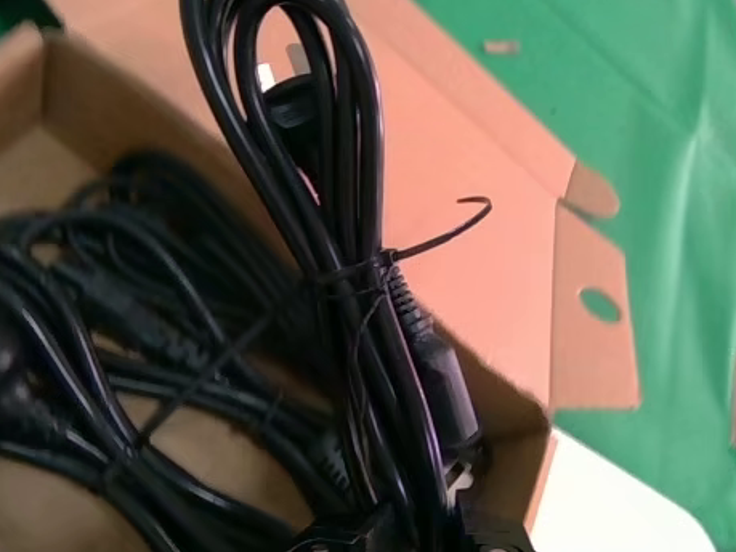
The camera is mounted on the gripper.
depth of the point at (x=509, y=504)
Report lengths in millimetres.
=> 251
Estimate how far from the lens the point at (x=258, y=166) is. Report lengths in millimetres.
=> 135
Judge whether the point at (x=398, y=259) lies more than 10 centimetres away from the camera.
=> Yes.
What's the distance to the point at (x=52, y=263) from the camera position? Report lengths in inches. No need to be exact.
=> 9
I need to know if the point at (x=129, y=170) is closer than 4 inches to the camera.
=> No.
